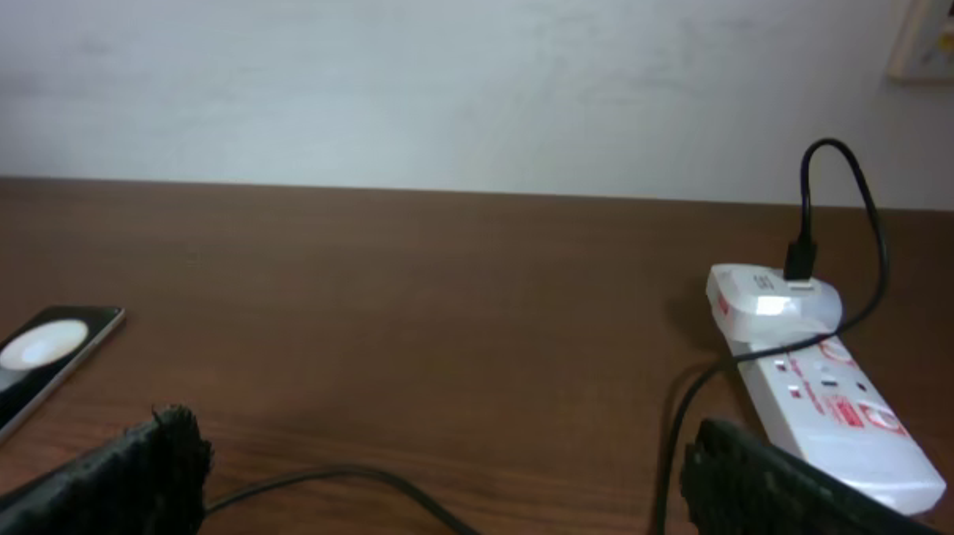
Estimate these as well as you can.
(1) Which way must you shift to be aligned with the phone seen at x=0, y=390: left or right?
Solution: Left.
(2) What is the forward (approach-axis) distance from the jaw tips to the phone seen at x=0, y=390?
Solution: Around 19.9 cm.
